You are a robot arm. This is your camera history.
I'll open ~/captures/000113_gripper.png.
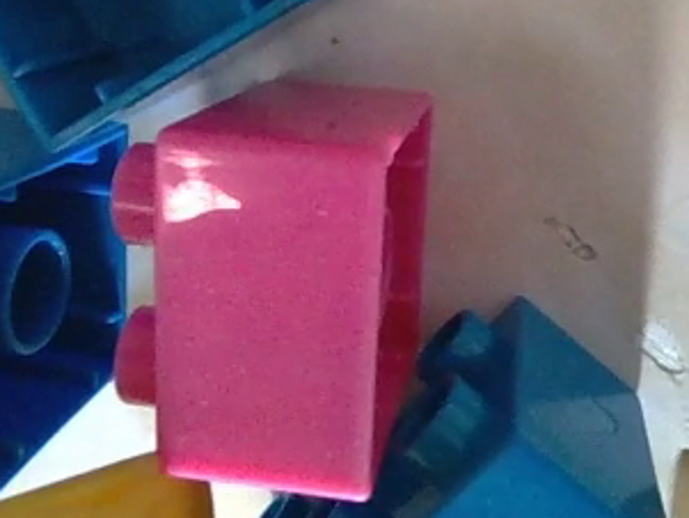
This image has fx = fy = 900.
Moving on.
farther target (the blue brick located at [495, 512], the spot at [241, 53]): spot at [241, 53]
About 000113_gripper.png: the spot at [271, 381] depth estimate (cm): 7.9
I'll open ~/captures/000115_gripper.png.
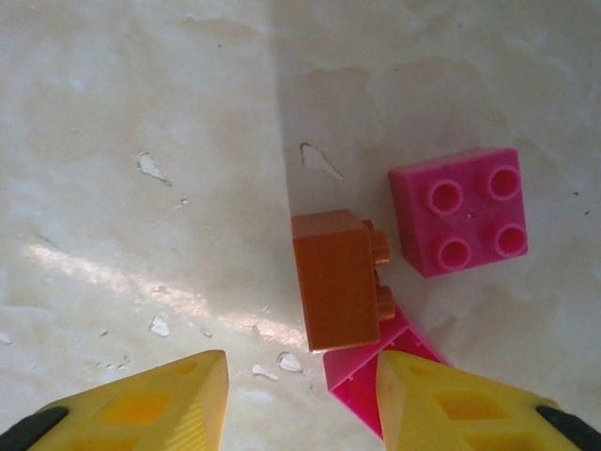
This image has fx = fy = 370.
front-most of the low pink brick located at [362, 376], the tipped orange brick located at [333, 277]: tipped orange brick
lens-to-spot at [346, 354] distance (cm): 11.6
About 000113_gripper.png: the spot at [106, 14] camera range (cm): 9.6
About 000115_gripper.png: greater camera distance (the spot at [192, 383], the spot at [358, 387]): spot at [358, 387]
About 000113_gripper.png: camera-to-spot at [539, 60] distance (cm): 9.6
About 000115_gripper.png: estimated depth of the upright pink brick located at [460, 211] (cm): 10.1
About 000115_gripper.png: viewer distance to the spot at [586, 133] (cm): 11.9
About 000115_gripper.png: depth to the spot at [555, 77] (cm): 11.5
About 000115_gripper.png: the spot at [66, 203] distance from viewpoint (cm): 11.8
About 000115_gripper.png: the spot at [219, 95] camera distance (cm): 11.2
